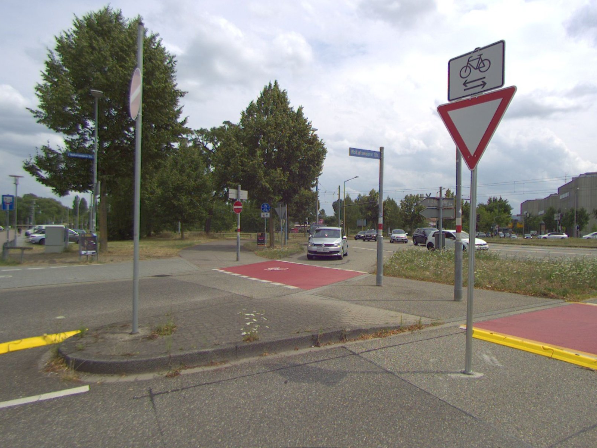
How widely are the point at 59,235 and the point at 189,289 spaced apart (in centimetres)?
1576

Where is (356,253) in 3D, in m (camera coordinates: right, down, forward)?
(3.24, 1.58, 20.40)

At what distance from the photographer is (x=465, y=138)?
3768 mm

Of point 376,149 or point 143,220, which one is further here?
point 143,220

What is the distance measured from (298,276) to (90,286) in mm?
5310

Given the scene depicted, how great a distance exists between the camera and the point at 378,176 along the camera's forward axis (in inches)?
389

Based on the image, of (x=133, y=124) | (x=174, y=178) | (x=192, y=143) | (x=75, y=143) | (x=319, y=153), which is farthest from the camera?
(x=192, y=143)

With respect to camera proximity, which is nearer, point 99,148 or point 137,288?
point 137,288

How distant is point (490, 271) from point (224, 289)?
7779 millimetres

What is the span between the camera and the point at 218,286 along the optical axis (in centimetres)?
908

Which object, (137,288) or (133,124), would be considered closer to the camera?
(133,124)

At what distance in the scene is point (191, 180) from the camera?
36.0 meters

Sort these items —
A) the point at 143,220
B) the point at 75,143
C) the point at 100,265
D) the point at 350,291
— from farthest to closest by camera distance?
the point at 143,220 → the point at 75,143 → the point at 100,265 → the point at 350,291

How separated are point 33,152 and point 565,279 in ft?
69.9

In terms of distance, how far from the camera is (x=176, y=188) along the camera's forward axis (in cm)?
3599

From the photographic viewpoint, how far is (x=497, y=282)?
9152mm

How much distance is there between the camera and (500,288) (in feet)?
28.5

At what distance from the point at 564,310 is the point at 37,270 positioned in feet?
46.3

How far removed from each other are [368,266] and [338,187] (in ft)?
159

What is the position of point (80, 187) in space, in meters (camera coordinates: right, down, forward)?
(-10.88, -1.75, 18.76)

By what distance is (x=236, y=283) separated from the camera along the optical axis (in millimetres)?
9331

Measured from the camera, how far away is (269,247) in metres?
24.3

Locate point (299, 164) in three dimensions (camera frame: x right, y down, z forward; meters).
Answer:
(0.09, -4.03, 25.93)
